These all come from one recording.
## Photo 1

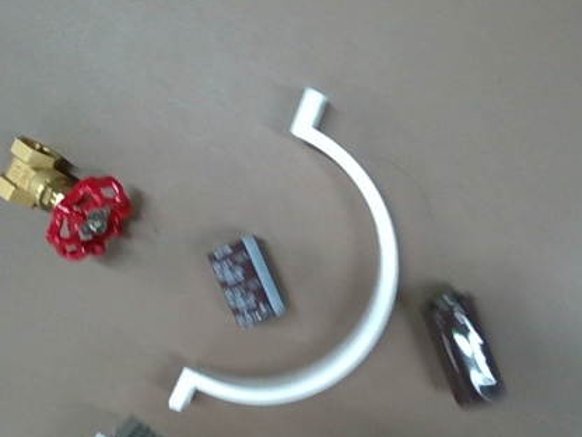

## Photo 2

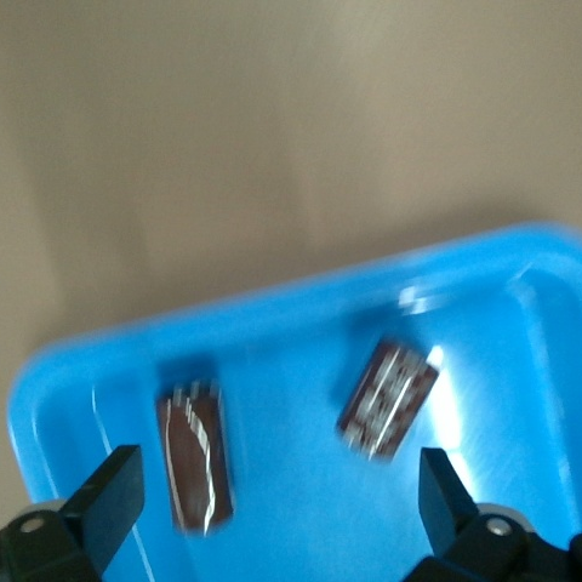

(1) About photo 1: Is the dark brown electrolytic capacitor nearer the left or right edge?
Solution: right
